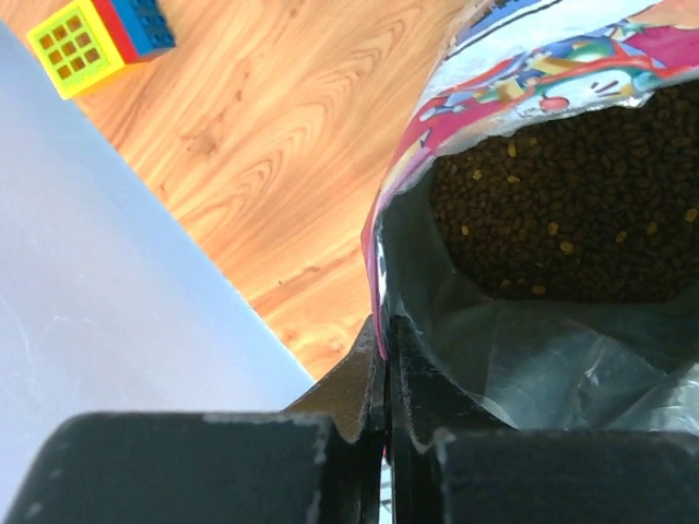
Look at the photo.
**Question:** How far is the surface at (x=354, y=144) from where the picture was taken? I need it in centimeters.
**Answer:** 43.8 centimeters

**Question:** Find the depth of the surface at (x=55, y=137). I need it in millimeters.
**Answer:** 558 millimeters

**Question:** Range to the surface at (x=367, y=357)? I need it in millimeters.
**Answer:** 104 millimeters

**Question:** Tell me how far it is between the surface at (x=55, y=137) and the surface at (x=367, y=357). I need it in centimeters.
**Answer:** 58.5 centimeters

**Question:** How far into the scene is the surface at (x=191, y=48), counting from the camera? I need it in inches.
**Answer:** 18.0 inches

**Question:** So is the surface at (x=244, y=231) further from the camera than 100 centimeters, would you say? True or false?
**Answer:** false

